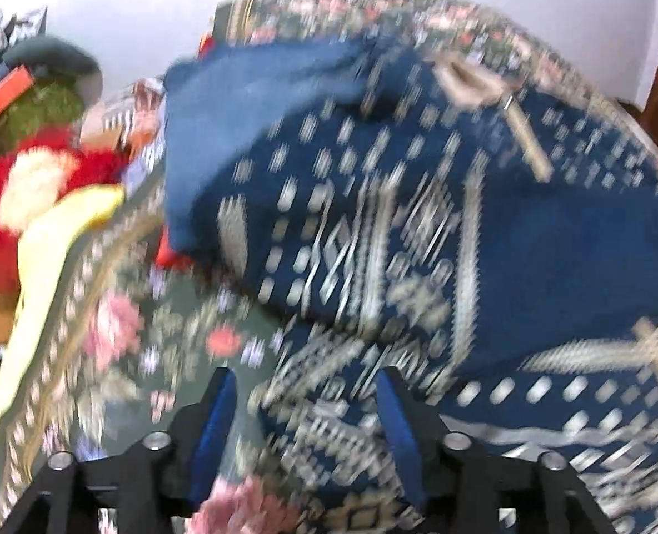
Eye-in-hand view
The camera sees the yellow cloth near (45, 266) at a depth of 25 cm.
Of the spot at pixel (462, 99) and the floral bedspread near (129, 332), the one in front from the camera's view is the floral bedspread near (129, 332).
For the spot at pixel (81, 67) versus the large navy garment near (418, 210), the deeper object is the spot at pixel (81, 67).
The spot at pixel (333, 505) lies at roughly 13 cm from the camera.
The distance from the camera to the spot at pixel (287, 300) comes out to 20 cm.
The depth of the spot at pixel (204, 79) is 26 cm.
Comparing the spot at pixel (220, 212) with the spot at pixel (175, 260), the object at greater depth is the spot at pixel (175, 260).
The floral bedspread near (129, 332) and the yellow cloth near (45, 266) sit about 16 cm from each other.
